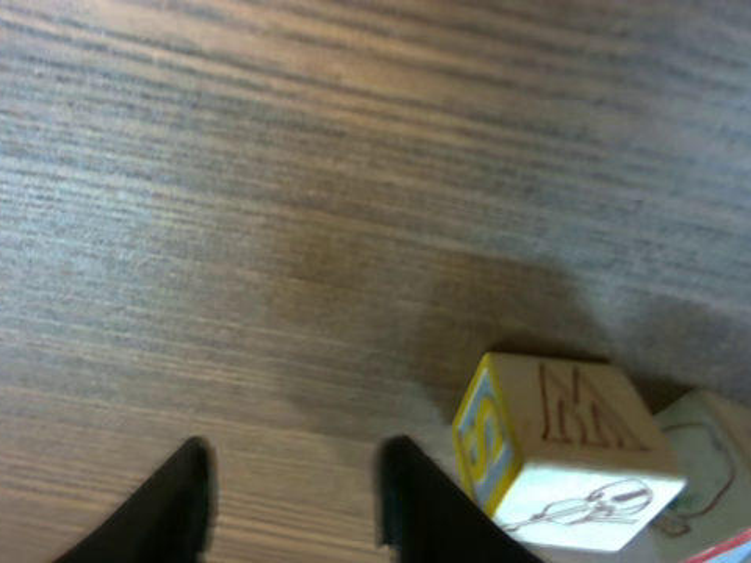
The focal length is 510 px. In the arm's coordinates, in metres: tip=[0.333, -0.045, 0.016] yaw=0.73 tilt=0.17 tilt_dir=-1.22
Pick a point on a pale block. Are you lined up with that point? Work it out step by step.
Pale block: pixel (728, 521)
Where the gripper would land: (308, 356)
Gap right in the image: about 0.085 m
Gap up in the image: about -0.013 m
Image right, in the arm's axes = (cos(yaw), sin(yaw)) = (cos(0.73), sin(0.73)) = (0.745, 0.667)
Image up, in the arm's axes = (-sin(yaw), cos(yaw)) = (-0.667, 0.745)
Move = gap right * image right + gap up * image up = 0.085 * (0.745, 0.667) + (-0.013) * (-0.667, 0.745) = (0.072, 0.047) m
New position = tip + move = (0.333, -0.045) + (0.072, 0.047) = (0.405, 0.002) m
Distance to move = sqrt(0.072^2 + 0.047^2) = 0.086 m
Lined up (within 0.02 m)? 0.086 >= 0.02, so no
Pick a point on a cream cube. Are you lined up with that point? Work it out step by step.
Cream cube: pixel (568, 462)
Where the gripper would land: (308, 356)
Gap right in the image: about 0.049 m
Gap up in the image: about 0.003 m
Image right, in the arm's axes = (cos(yaw), sin(yaw)) = (cos(0.73), sin(0.73)) = (0.745, 0.667)
Image up, in the arm's axes = (-sin(yaw), cos(yaw)) = (-0.667, 0.745)
Move = gap right * image right + gap up * image up = 0.049 * (0.745, 0.667) + 0.003 * (-0.667, 0.745) = (0.035, 0.035) m
New position = tip + move = (0.333, -0.045) + (0.035, 0.035) = (0.368, -0.010) m
Distance to move = sqrt(0.035^2 + 0.035^2) = 0.049 m
Lined up (within 0.02 m)? 0.049 >= 0.02, so no
